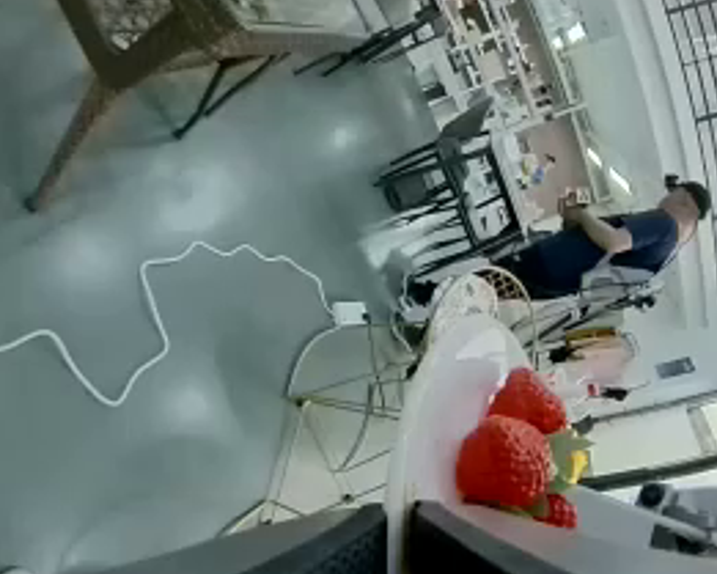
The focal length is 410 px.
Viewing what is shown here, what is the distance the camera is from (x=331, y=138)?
2.114 m

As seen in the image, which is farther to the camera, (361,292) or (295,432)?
(361,292)

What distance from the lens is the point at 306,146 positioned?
1.865 m

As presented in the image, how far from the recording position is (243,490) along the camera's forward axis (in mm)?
1016

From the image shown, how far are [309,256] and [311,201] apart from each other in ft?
0.928

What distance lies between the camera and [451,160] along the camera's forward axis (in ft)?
7.433

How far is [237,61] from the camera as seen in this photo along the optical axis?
952mm

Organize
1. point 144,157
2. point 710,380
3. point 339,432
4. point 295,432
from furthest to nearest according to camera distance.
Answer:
point 710,380
point 339,432
point 295,432
point 144,157

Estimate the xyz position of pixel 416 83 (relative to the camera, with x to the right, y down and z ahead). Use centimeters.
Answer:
(61.0, -225.9, 431.9)

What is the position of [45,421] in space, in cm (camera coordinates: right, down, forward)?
(-60.0, 24.8, 67.5)

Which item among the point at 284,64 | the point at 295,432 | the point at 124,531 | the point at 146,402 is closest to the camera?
the point at 124,531

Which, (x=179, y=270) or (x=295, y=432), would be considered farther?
(x=295, y=432)

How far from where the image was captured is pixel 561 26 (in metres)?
4.027

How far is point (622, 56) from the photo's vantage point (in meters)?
3.878

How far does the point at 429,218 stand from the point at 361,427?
6.079 ft

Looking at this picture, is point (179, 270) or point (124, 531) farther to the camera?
point (179, 270)

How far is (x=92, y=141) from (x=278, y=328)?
770 millimetres

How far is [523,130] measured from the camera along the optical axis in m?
4.521

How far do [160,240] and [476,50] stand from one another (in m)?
4.437

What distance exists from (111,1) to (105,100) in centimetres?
23.4

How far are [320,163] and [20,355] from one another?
1.510m

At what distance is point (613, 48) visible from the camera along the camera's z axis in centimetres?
388.4

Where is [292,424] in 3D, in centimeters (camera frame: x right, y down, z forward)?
(-21.1, 43.1, 126.2)
